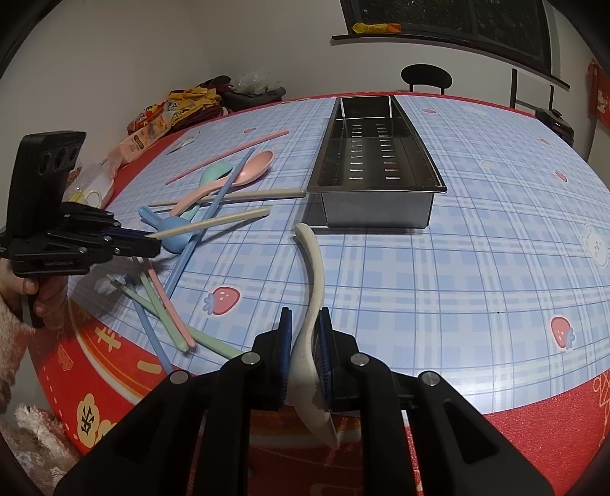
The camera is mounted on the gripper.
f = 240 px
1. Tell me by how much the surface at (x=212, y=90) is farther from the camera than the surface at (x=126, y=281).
656 millimeters
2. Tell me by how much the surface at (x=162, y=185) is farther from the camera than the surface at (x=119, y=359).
205 millimeters
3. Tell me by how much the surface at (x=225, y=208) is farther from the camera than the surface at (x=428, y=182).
90 millimeters
